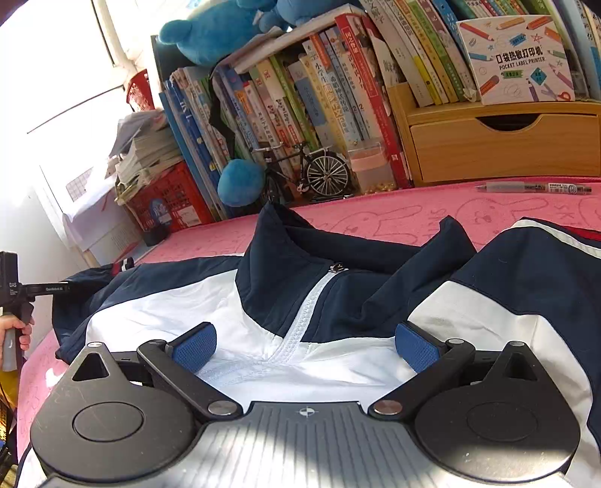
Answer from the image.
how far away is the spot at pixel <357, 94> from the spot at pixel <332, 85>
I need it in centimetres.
roughly 3.7 centimetres

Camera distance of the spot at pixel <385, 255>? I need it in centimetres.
roughly 19.7 centimetres

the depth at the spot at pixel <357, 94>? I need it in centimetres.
roughly 30.8 centimetres

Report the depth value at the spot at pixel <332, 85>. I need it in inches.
roughly 12.4 inches

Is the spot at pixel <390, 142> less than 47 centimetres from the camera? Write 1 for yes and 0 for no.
1

